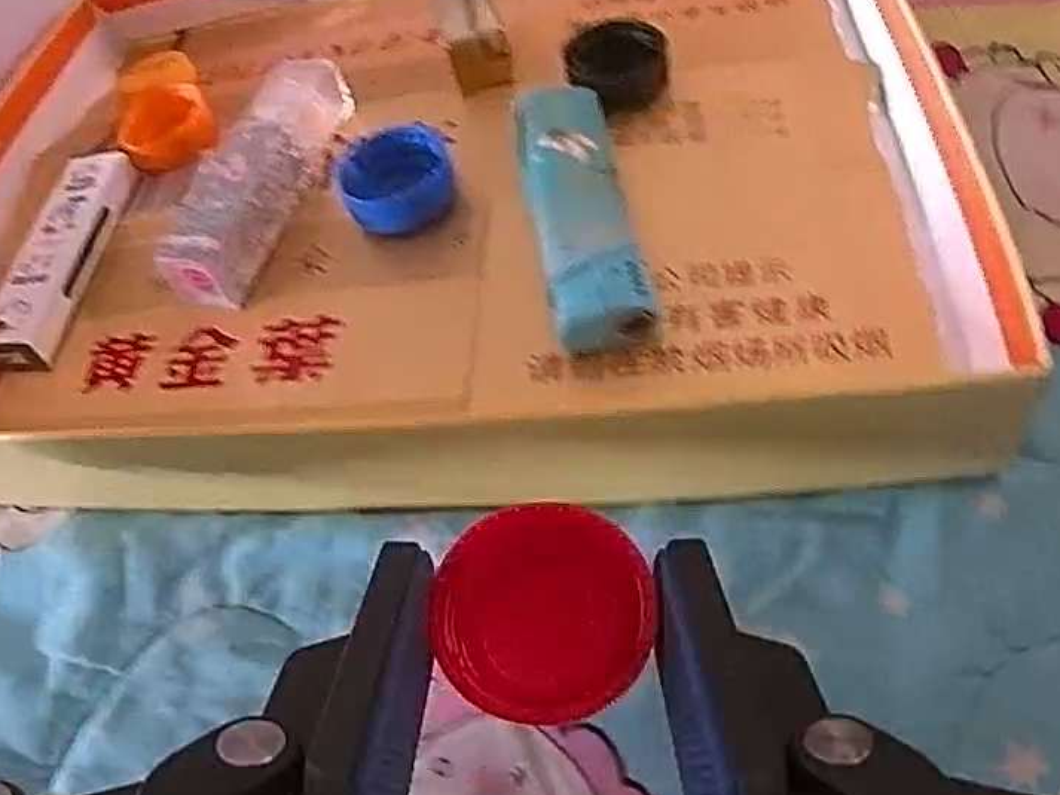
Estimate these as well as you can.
If they were matching objects, which would take up fewer pixels in this wrist-camera shot, the red round lid or the black cap located at 619,55?
The black cap

Turn the image a quarter turn counterclockwise. Which of the red round lid or the black cap located at 619,55 would then be further right?
The red round lid

If this photo were turned upside down, which would then appear lower in it: the black cap located at 619,55 or the red round lid?
The black cap

If this were one lens of a stereo pair, which would show the larger disparity between left and right images: the black cap located at 619,55 or the red round lid?
The red round lid

